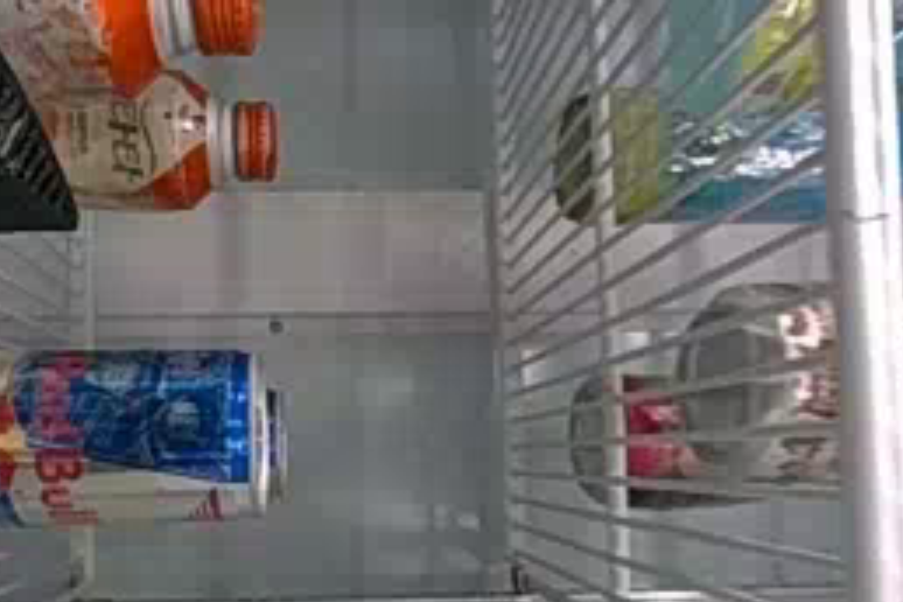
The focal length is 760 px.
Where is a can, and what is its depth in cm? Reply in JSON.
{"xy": [54, 439], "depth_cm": 21.0}
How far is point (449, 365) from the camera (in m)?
0.507
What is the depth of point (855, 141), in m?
0.173
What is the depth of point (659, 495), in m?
0.355
